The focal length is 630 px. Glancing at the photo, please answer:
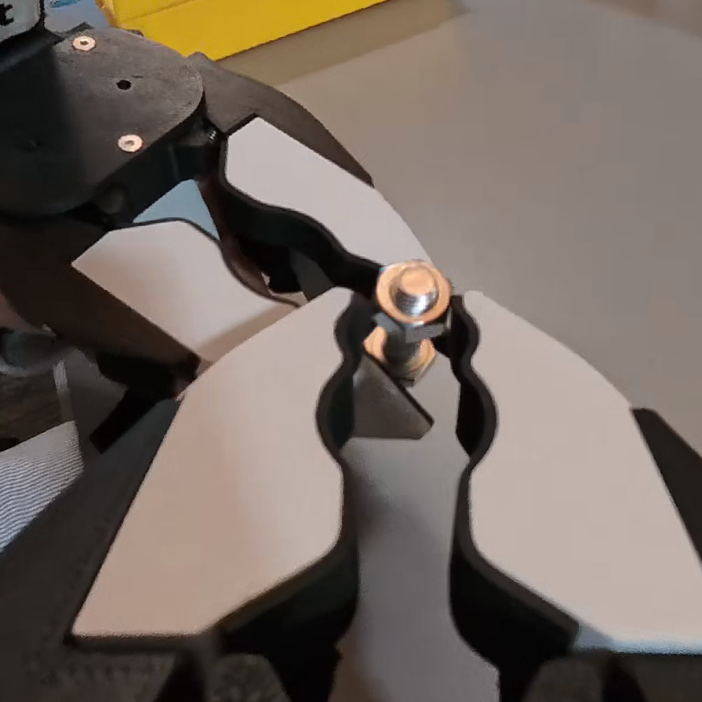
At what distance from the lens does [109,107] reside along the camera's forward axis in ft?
0.573

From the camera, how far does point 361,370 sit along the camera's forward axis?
0.483ft

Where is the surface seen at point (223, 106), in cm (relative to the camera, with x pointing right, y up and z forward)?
(-3.6, 7.1, 18.6)

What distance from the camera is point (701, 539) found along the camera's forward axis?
7.2 cm

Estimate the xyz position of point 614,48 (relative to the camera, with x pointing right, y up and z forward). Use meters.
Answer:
(0.188, 0.214, 0.424)

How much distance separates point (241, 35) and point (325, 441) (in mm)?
513

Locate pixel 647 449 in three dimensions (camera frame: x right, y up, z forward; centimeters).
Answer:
(4.2, -1.4, 8.5)

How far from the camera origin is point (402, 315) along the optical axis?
0.438ft

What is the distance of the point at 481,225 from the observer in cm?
32.3

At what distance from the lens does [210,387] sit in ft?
0.332

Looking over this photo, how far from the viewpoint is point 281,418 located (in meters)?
0.094

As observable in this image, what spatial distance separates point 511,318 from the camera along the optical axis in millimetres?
115

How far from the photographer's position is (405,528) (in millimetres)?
220
